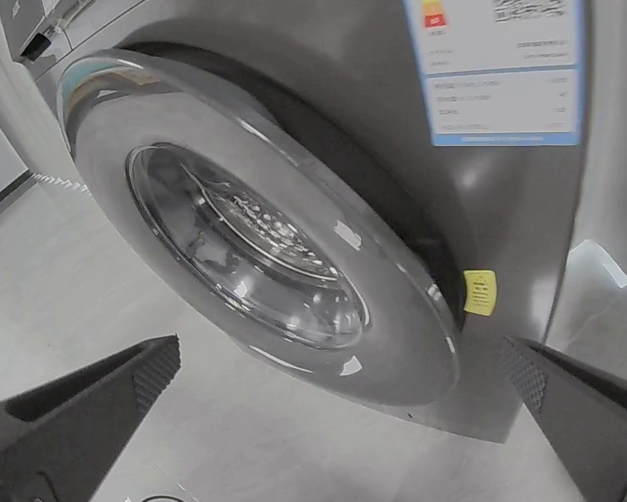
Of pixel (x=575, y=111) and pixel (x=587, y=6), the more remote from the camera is pixel (x=575, y=111).
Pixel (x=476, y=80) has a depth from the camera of 0.120 m.
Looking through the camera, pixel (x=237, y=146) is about 0.172 m away.
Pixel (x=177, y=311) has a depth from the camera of 1.045 m.
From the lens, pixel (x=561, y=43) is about 0.092 m away.
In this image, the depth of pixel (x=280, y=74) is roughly 0.166 m.
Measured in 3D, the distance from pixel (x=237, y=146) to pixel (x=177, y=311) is 0.982 m.
